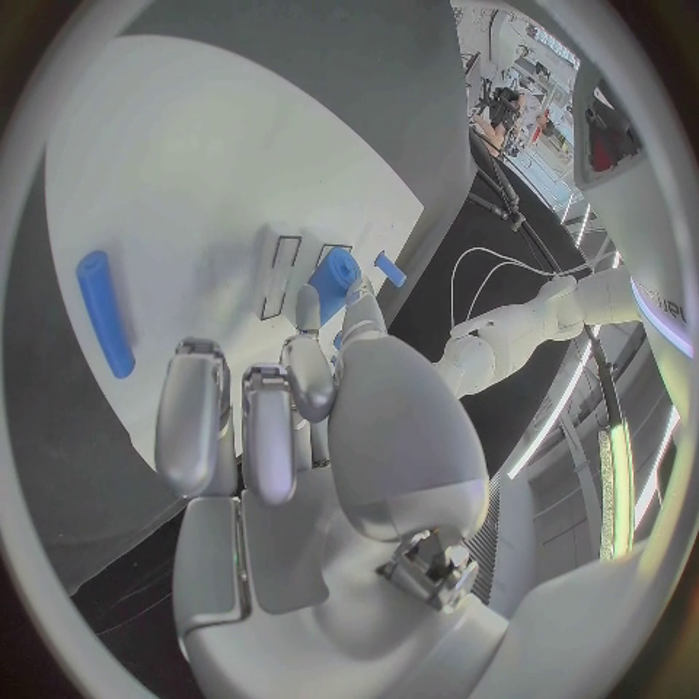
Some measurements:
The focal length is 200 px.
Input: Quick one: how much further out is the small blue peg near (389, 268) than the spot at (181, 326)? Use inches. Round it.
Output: 5
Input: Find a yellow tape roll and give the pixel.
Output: Can't see any yellow tape roll.
